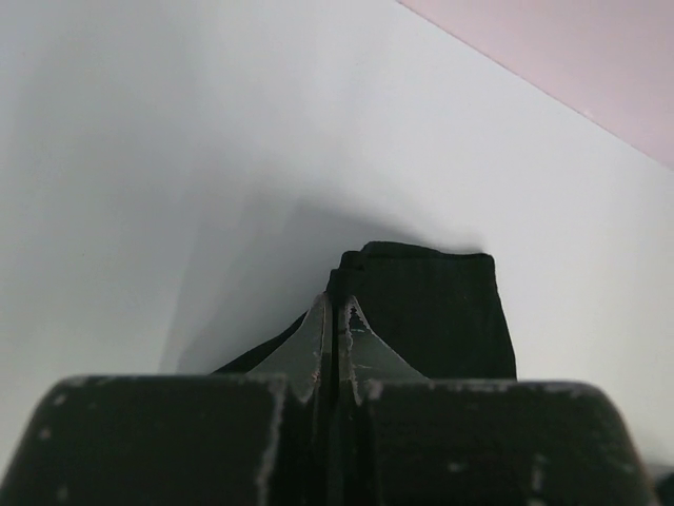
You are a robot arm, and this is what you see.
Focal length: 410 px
Who's farther from the camera here, the point at <568, 138> or the point at <473, 342>?
The point at <568, 138> is further.

What's the length of the vector from the point at <10, 202> to the point at <568, 138>, in cm?
That's roughly 26.5 cm.

Estimate how far from the lens the point at <45, 32> is. Measure in cm.
It's roughly 13.5 cm from the lens.

What's the camera depth reading for the point at <292, 404>, in cm?
The point at <292, 404> sits about 3.9 cm away.

What distance is the point at <479, 249> from the camera at, in cm?
21.1 cm or so.

